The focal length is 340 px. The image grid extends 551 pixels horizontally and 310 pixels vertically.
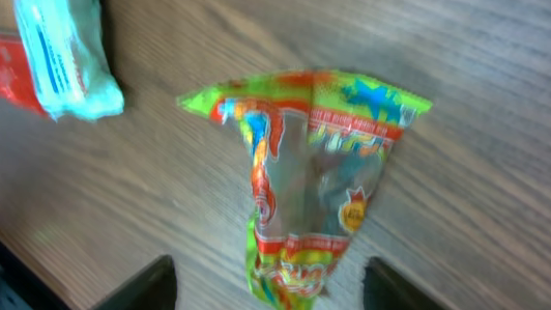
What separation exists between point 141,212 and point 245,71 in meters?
0.165

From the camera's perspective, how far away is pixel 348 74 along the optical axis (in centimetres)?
21.3

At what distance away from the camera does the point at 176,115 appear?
0.878 feet

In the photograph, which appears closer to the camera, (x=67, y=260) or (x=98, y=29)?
(x=98, y=29)

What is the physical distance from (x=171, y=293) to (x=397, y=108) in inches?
6.09

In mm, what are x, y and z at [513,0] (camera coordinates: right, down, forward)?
(124, -80, 175)

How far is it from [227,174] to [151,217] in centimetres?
9.4

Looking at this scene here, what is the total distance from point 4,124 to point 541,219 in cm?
47.5

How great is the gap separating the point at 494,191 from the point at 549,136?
0.040 metres

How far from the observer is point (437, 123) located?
20.0 centimetres

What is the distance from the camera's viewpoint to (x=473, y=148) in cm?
19.6

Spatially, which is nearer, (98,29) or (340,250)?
(340,250)

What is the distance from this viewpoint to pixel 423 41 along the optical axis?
0.636ft

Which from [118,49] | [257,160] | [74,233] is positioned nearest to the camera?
[257,160]

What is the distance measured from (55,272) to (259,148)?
1.133ft

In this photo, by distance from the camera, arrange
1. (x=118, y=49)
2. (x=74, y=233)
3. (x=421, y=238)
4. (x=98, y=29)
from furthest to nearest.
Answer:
(x=74, y=233), (x=118, y=49), (x=98, y=29), (x=421, y=238)

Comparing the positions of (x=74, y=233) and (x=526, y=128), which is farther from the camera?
(x=74, y=233)

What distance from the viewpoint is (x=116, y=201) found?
31.4cm

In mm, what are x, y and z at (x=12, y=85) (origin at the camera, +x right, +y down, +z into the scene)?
(-213, -56, 265)

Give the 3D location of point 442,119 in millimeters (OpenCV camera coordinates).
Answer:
(98, -21, 199)

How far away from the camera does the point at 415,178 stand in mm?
212

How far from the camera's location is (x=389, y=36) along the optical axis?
20.0 centimetres

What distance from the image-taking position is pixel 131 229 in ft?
1.032
